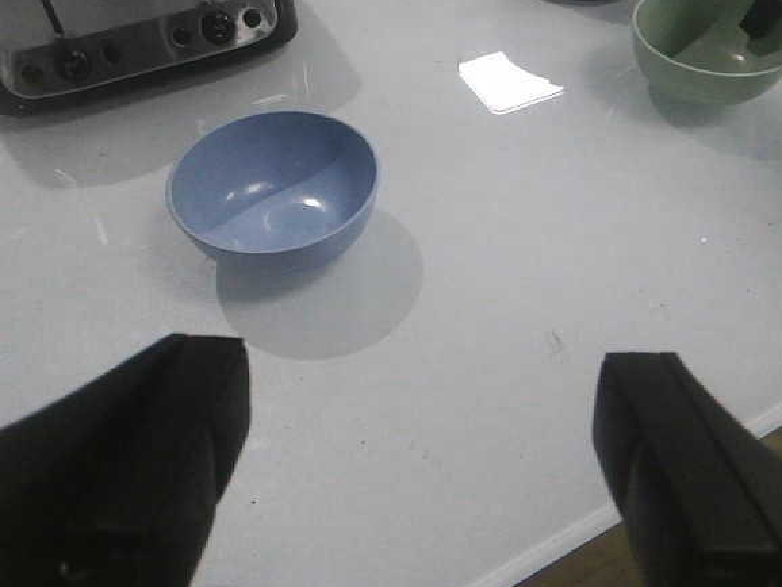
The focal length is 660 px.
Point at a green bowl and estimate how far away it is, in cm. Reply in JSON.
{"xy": [678, 12], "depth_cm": 59.6}
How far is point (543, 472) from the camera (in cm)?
35.7
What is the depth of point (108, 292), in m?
0.44
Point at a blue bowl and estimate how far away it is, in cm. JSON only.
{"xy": [272, 192], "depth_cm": 48.4}
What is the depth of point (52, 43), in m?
0.51
